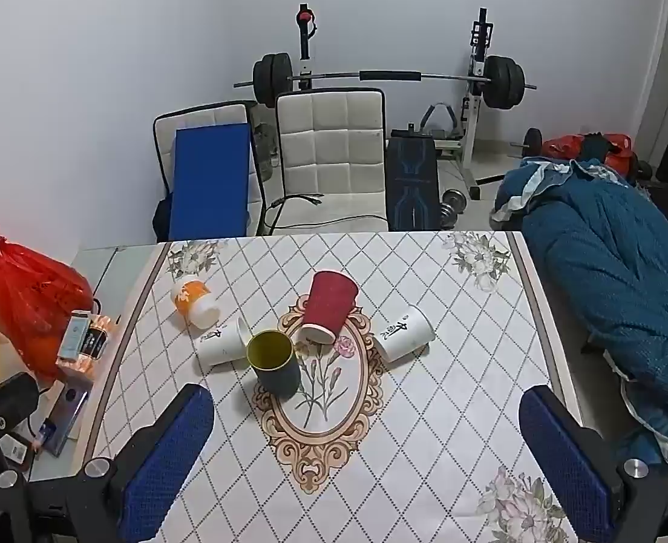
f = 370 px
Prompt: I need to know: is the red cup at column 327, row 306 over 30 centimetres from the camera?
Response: Yes

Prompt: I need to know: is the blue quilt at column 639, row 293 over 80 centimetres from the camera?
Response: Yes

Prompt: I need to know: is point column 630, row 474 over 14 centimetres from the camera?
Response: No

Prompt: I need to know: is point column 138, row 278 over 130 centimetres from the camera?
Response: No

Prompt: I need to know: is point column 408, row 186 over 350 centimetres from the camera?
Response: No

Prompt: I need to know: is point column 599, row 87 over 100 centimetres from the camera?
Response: Yes

